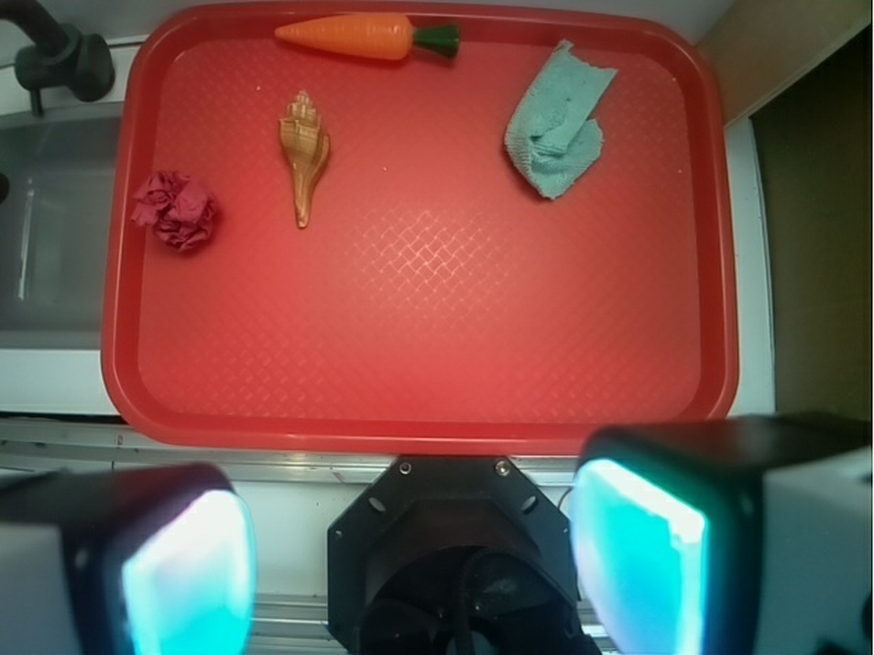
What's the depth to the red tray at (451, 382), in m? The red tray at (451, 382) sits about 0.290 meters away.
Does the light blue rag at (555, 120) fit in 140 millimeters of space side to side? yes
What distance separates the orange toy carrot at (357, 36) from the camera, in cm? I'd estimate 28.8 centimeters.
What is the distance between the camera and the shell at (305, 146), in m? 0.274 meters from the camera.
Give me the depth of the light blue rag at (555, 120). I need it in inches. 11.1 inches, roughly.
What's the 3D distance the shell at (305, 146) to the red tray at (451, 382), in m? Straight line: 0.173 meters.
